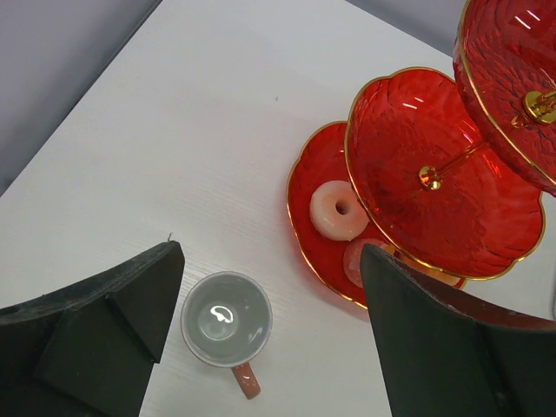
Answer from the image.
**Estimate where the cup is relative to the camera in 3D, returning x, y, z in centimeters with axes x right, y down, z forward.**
(-4.6, 8.5, 28.6)

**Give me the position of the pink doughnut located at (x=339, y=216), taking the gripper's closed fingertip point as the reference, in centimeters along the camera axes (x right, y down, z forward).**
(6.7, -1.1, 21.8)

